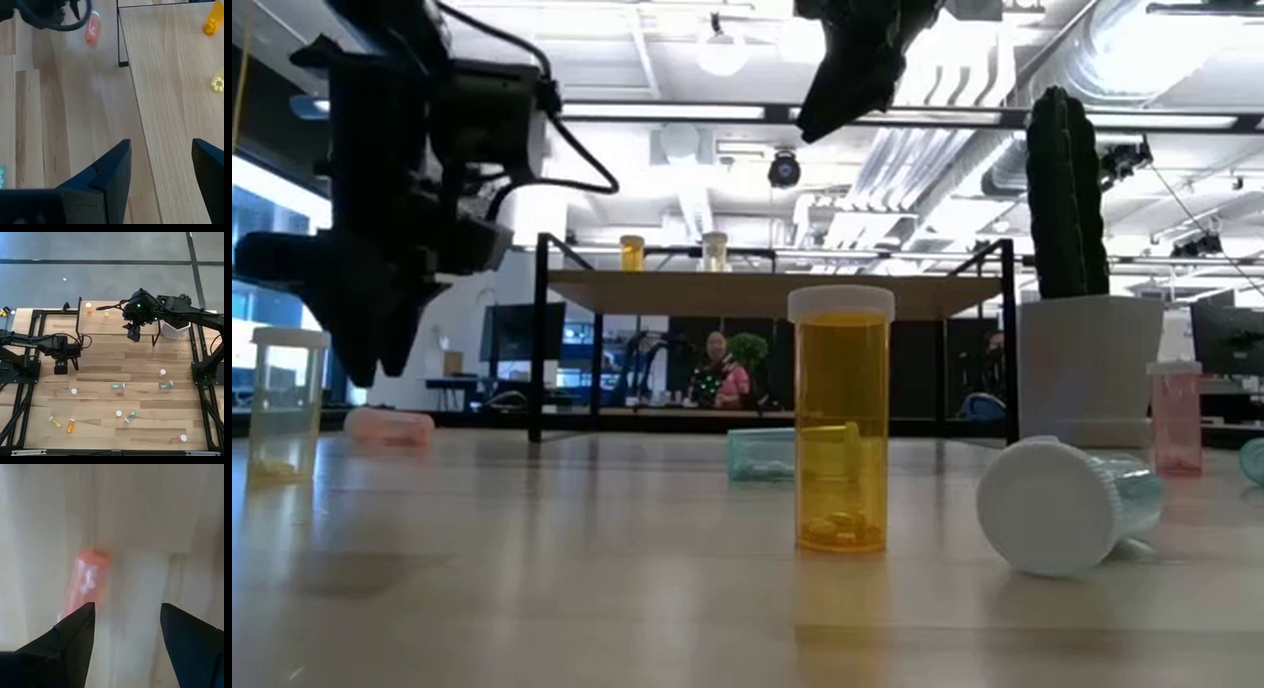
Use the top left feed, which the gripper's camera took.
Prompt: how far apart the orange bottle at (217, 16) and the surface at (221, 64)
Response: 0.063 m.

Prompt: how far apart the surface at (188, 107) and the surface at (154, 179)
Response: 0.096 m.

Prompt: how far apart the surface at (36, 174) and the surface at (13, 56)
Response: 0.244 m.

